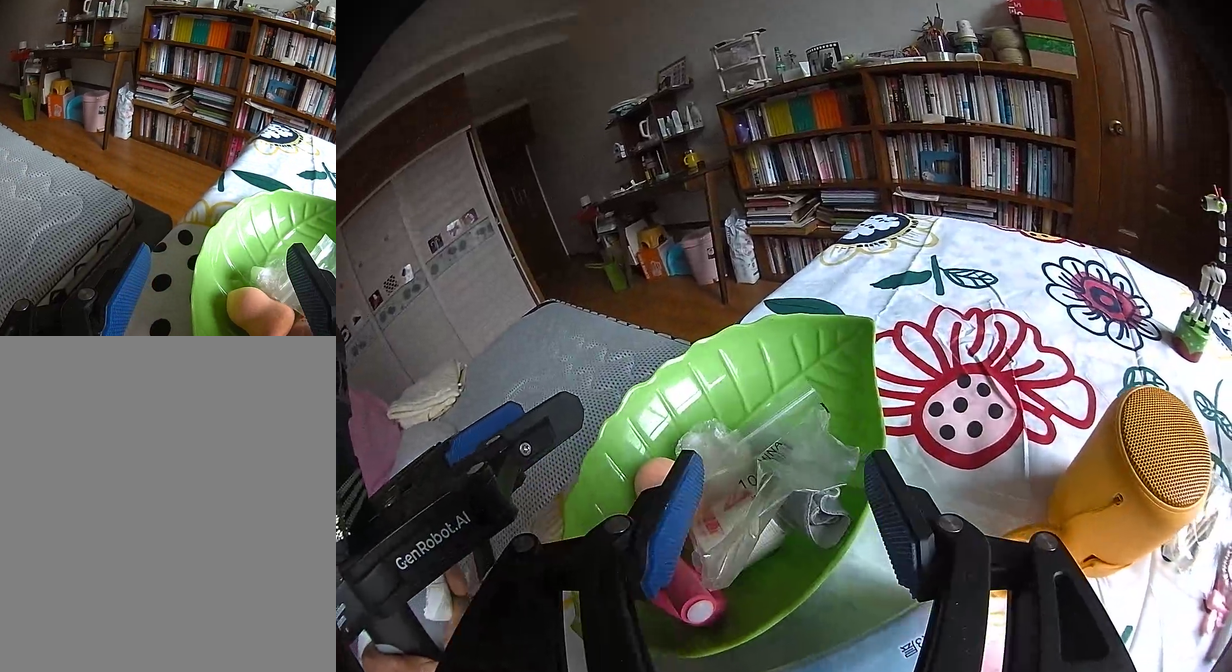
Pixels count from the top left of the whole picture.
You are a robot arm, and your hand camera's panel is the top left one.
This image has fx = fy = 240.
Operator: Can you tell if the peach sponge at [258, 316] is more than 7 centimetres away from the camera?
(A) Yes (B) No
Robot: A
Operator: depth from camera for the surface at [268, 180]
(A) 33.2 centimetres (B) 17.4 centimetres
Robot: A
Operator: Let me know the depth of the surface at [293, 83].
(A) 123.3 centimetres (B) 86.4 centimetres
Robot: A
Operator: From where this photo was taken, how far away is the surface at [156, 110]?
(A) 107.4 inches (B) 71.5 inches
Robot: B
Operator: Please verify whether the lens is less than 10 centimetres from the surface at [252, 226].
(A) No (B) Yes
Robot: A
